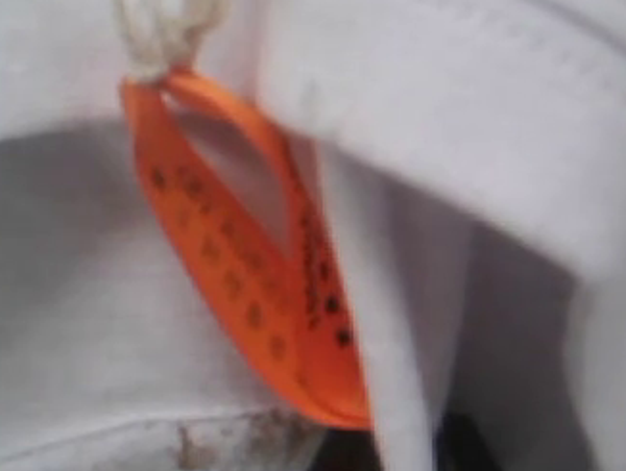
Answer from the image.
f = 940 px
Find which of the point at <363, 200> and the point at <56, 279> lies farther from the camera.
the point at <56, 279>
In this picture, how far from the camera is the point at <312, 327>?
106mm
The point at <459, 373> — depth?
119mm
If I'm looking through this camera, how far away is the point at <552, 375>?
117mm
i need the depth for the point at <225, 210>
110mm
